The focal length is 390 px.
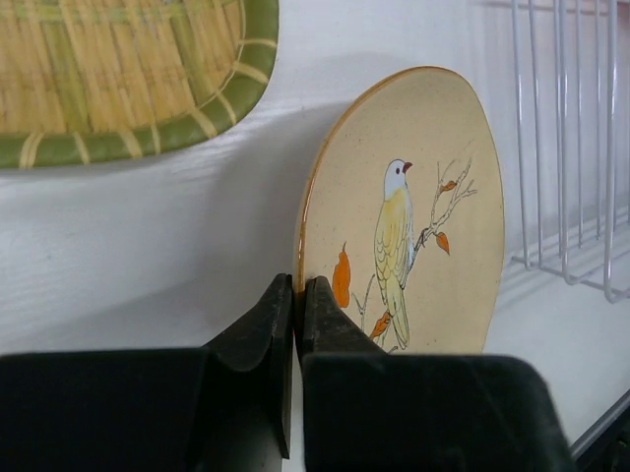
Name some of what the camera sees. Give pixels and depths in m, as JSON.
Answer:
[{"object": "plate", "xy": [404, 216], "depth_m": 0.208}]

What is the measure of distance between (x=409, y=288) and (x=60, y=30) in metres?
0.196

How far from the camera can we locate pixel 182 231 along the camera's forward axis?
17.2 centimetres

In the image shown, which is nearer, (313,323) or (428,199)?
(313,323)

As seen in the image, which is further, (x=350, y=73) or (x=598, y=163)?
(x=598, y=163)

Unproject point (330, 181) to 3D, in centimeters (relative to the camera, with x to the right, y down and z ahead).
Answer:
(0.5, -2.6, 16.7)

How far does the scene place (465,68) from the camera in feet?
0.844

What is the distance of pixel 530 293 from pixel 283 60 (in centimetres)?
26.7

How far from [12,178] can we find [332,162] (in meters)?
0.122

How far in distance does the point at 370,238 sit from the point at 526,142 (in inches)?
7.41

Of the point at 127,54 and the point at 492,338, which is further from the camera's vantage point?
the point at 492,338

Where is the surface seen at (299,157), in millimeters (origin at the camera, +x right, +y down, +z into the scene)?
(-9, -43, 199)

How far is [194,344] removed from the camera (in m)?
0.178

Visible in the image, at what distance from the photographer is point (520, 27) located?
0.931 feet

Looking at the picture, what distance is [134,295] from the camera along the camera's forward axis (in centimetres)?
16.4

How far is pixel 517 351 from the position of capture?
0.315 m

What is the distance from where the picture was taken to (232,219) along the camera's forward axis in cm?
18.4

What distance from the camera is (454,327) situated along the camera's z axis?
24.6 centimetres
